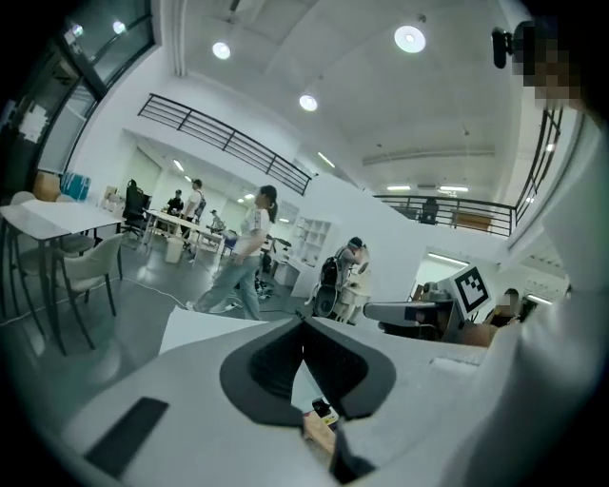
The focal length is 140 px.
Report the depth value at the point at (379, 136). [m]
I'd estimate 3.54 metres.
Report the depth value at the point at (425, 308). [m]
I'd estimate 0.15 metres.
Report the depth value at the point at (244, 161). [m]
I'd estimate 3.53 metres.
Report the depth value at the point at (356, 124). [m]
I'd estimate 3.44 metres.
Report the depth value at the point at (415, 326). [m]
I'd estimate 0.15 metres.
